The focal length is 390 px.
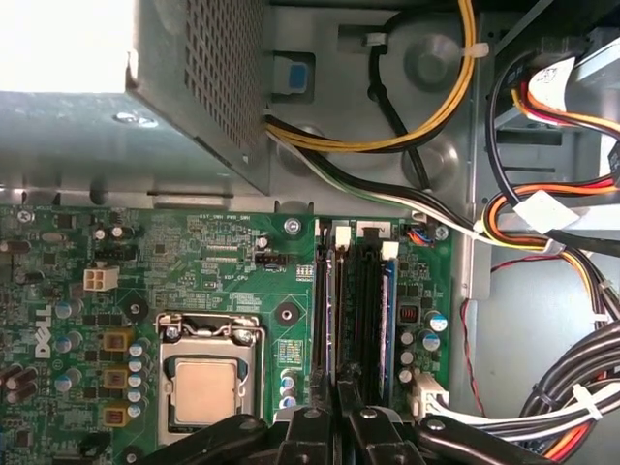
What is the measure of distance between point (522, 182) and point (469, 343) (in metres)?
0.086

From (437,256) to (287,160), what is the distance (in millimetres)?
89

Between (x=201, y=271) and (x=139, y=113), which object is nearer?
(x=139, y=113)

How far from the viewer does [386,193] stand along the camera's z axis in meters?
0.186

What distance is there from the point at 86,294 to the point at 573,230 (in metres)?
0.209

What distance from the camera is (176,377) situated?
0.183m

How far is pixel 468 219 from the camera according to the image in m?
0.196

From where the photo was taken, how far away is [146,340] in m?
0.188

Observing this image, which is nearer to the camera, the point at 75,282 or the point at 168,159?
the point at 168,159

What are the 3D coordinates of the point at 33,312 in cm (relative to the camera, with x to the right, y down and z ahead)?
(-13.7, 3.7, 18.9)

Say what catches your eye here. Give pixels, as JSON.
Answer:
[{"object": "thin blue-green ram stick", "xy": [334, 320]}]

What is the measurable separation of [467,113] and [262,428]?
17.6 cm

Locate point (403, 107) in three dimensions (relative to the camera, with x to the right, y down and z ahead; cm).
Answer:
(4.9, -6.7, 19.6)

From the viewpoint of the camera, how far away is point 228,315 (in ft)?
0.615

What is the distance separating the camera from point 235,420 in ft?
0.324

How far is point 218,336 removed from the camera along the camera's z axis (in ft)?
0.610

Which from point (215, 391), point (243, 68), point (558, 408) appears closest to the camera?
point (243, 68)

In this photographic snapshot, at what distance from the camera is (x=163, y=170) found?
0.118 meters
